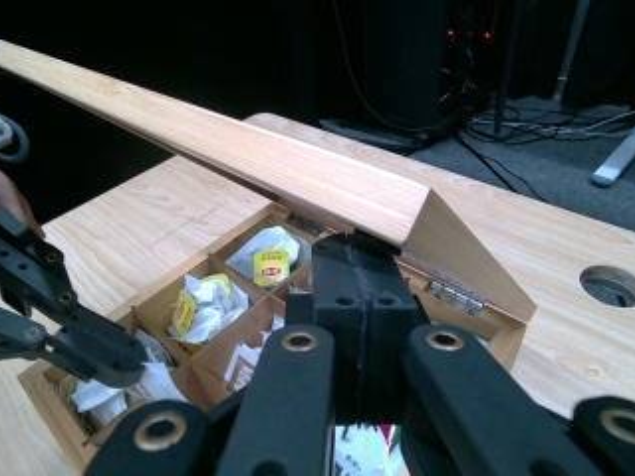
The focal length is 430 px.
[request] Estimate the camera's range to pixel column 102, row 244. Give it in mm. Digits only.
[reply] 485
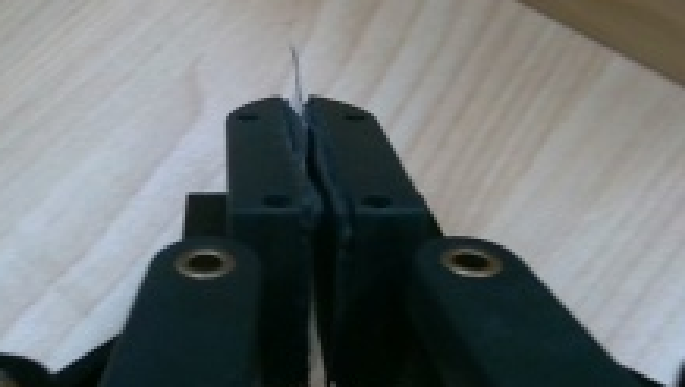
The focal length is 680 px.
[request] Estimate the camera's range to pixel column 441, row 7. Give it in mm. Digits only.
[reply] 190
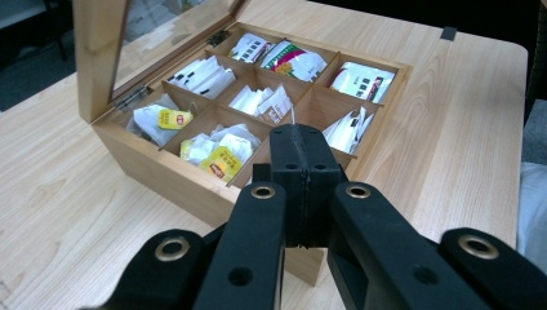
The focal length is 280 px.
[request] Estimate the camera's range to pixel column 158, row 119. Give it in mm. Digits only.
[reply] 262
